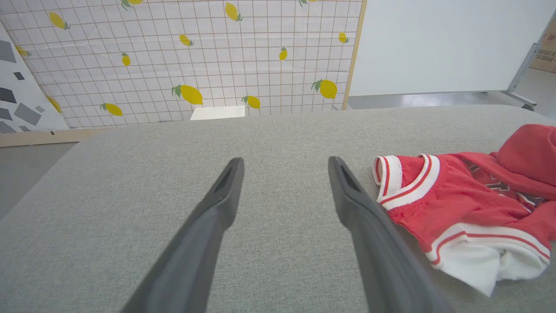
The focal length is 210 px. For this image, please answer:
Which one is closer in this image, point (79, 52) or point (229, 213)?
point (229, 213)

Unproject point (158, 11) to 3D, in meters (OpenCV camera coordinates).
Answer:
(-0.403, -0.462, 0.698)

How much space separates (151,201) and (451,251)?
32.6 centimetres

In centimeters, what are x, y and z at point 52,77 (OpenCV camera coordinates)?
(-87.5, -27.4, 77.9)

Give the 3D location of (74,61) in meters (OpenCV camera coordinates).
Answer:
(-0.760, -0.325, 0.754)

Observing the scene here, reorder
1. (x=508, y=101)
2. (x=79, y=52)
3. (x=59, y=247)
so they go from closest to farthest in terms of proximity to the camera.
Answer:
(x=59, y=247) → (x=79, y=52) → (x=508, y=101)

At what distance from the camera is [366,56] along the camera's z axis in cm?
107.2

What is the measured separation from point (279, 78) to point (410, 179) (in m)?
0.741

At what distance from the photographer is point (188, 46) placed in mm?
777

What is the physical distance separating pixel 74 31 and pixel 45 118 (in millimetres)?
446

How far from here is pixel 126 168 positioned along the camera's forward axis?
31.3 cm

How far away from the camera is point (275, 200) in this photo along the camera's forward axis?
0.258m

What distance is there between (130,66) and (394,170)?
952 mm

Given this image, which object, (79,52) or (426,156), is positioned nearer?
(426,156)

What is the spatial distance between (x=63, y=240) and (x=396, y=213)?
0.368m

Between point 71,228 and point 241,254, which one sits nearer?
point 241,254

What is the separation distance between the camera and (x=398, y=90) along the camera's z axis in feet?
3.976

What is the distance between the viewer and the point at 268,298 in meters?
0.182

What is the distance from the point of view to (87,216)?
24.8 cm

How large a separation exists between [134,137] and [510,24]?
1763 millimetres

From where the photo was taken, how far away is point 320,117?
1.433ft

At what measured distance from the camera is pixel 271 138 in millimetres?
367

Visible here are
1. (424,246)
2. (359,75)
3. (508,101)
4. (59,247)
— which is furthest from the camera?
(508,101)
